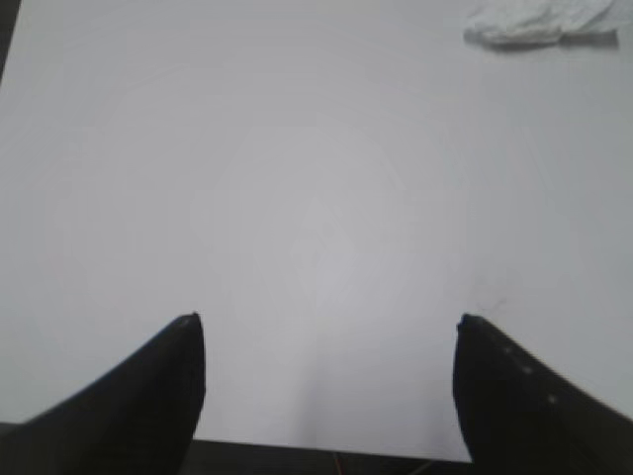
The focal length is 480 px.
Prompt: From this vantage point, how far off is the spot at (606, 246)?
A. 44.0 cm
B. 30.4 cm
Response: B

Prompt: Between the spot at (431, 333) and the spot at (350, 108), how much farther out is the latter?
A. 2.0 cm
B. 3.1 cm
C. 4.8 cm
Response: C

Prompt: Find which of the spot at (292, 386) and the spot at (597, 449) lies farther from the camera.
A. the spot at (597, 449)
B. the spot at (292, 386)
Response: B

